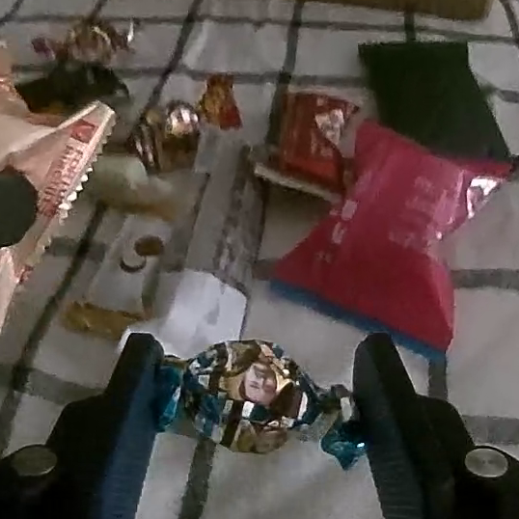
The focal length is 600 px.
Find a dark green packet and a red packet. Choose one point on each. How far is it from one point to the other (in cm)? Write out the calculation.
Dark green packet: pixel (429, 95), depth ≈ 23.5 cm
Red packet: pixel (312, 126), depth ≈ 21.0 cm
Difference in the image plane ≈ 5.4 cm
Depth difference = 23.5 - 21.0 = 2.5 cm
Distance = √(difference in the image plane² + depth difference²) = √(5.4² + 2.5²) = 6.0 cm
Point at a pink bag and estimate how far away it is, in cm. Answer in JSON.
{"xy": [385, 228], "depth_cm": 16.9}
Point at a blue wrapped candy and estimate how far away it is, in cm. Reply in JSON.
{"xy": [255, 393], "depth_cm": 10.4}
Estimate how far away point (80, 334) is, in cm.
17.0
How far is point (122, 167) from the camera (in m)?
0.199
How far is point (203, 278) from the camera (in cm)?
16.6
